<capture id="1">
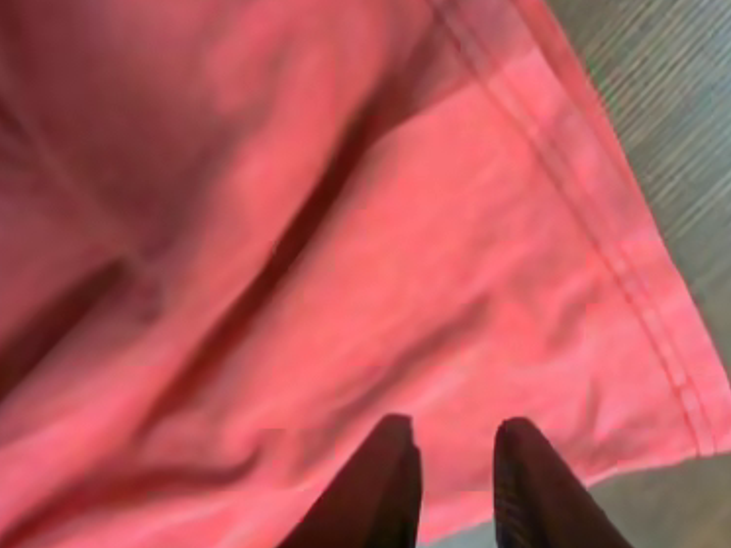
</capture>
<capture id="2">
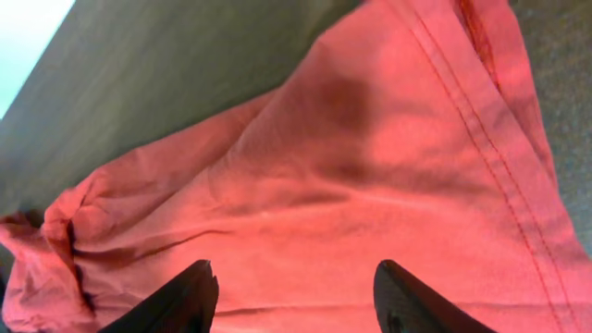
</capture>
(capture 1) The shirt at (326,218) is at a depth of 20.1 cm.
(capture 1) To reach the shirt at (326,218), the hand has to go left.
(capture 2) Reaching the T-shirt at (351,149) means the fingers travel 3.3 cm right, 0.8 cm up and 8.9 cm forward.
